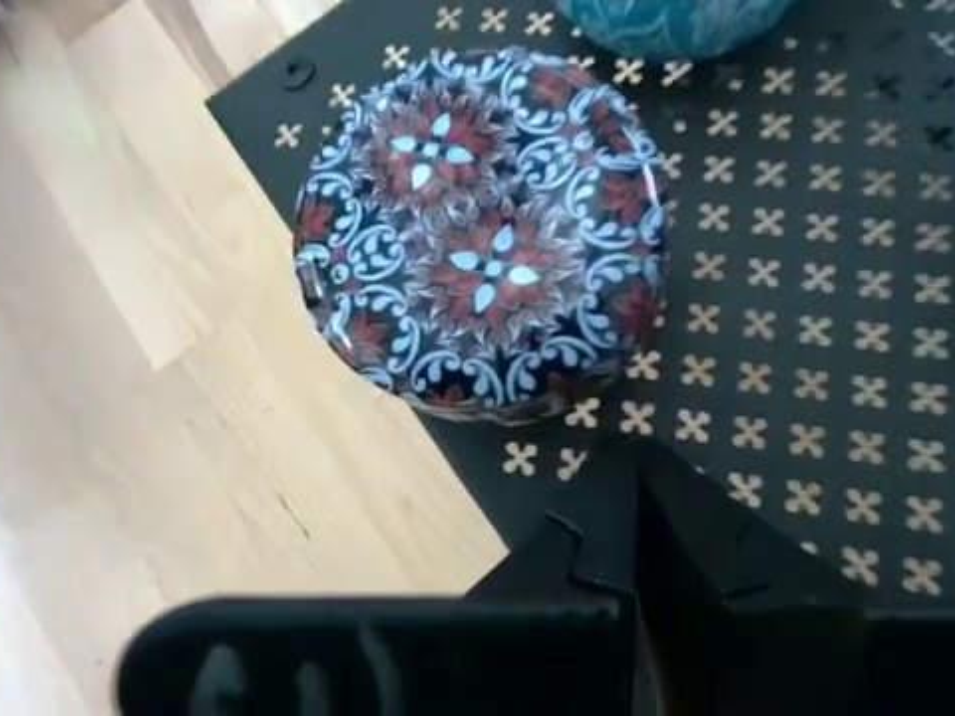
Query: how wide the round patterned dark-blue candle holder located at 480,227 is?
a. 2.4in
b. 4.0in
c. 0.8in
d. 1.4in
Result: a.
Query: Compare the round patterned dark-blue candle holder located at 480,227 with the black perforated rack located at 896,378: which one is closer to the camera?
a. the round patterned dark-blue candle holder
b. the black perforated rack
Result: a.
